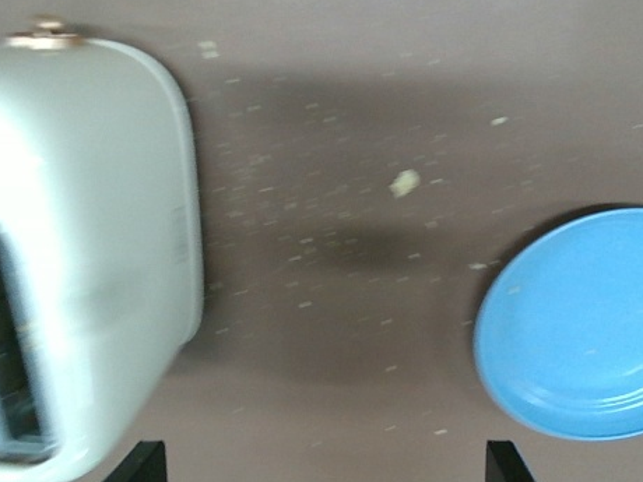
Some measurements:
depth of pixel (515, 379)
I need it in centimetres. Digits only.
41.7
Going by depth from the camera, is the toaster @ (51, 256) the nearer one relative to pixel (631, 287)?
yes
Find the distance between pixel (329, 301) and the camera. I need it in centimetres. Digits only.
41.9
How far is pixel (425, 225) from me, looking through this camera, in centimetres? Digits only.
38.6
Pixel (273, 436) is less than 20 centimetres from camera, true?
no
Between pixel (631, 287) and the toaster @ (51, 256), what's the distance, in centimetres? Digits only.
37.1
